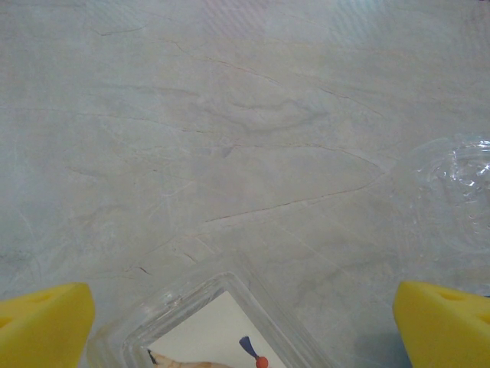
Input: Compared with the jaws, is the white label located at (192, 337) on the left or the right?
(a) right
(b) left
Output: (b)
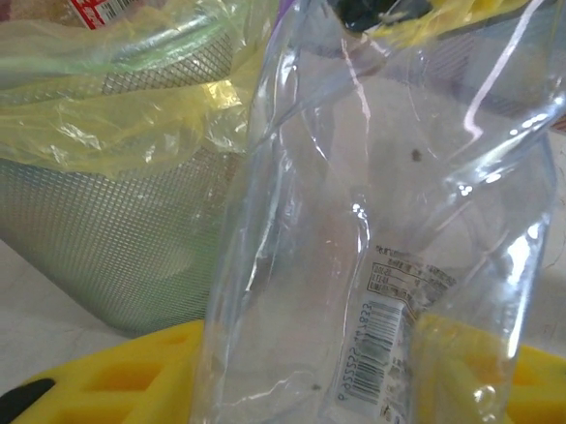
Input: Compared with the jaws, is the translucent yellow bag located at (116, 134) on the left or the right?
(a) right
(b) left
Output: (b)
